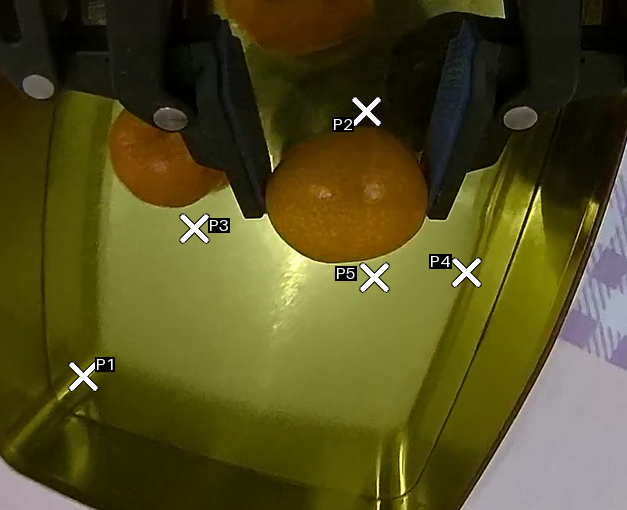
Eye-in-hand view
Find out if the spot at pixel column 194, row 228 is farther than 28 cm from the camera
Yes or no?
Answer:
no
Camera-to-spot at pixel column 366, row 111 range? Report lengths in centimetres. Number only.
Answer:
13.9
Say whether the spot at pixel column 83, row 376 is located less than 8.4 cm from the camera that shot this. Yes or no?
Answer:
no
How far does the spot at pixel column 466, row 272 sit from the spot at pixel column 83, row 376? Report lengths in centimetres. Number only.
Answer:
16.2
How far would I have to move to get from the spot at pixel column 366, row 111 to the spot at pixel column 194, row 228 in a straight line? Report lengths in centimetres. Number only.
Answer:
6.9
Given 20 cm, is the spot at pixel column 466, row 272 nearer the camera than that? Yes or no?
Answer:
yes
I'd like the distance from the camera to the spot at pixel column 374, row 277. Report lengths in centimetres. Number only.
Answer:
15.3
